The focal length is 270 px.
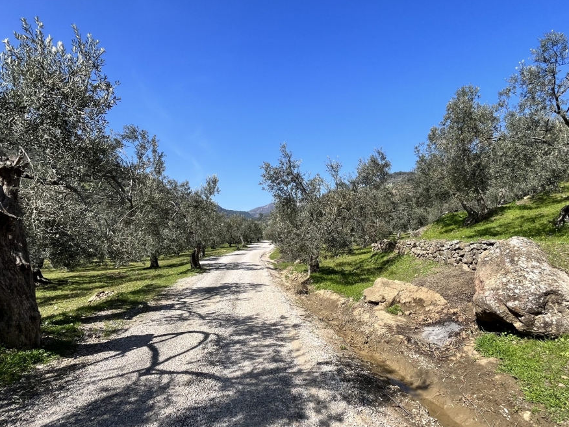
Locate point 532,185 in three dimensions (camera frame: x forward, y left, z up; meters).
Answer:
(16.29, -13.65, 1.31)

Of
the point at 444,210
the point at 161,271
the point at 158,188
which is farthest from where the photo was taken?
the point at 444,210

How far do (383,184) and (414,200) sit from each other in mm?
8338

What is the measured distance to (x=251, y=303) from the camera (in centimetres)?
1432

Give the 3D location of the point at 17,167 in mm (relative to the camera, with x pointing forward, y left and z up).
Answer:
(8546, 8730, 1425)

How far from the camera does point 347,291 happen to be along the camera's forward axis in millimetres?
14601

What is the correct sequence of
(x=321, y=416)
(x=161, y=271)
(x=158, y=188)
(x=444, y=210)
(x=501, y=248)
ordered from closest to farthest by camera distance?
(x=321, y=416) → (x=501, y=248) → (x=158, y=188) → (x=161, y=271) → (x=444, y=210)

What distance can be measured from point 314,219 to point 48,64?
14659 mm

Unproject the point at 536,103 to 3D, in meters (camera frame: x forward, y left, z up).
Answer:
(18.27, -14.96, 6.30)

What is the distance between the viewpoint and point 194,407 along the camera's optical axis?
211 inches

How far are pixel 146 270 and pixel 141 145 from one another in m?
17.4

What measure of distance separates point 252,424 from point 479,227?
25592 millimetres

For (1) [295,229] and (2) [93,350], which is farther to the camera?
(1) [295,229]

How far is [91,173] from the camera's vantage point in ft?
33.8

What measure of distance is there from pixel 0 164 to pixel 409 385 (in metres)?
13.8

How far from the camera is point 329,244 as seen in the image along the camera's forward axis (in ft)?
59.5

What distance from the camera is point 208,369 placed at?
23.1 feet

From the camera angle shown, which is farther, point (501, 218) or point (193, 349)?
point (501, 218)

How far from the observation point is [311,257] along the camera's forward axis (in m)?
18.5

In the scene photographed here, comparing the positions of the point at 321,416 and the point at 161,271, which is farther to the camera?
the point at 161,271

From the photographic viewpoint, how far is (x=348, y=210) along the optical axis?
1895cm

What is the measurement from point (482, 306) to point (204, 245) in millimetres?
28669

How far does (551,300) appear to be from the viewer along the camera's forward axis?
7.84m
